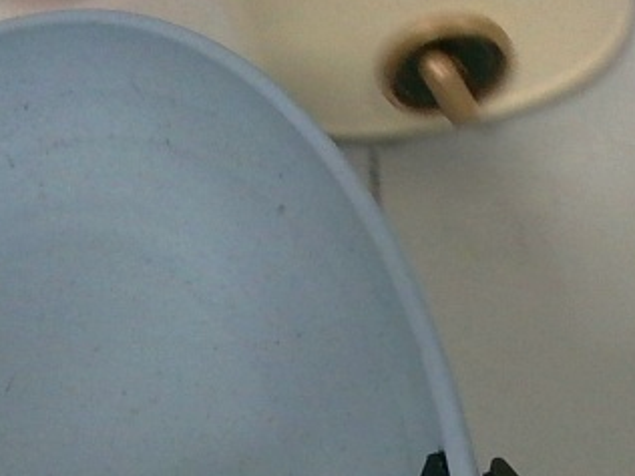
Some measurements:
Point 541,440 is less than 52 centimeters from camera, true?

yes

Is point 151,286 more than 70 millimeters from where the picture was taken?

yes

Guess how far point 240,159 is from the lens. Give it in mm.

That's 137 millimeters.

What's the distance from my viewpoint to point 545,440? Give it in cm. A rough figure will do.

I'd estimate 21 centimeters.

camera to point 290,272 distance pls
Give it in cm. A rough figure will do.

I'd say 13 centimeters.

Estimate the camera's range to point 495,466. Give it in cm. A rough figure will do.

9 centimeters.

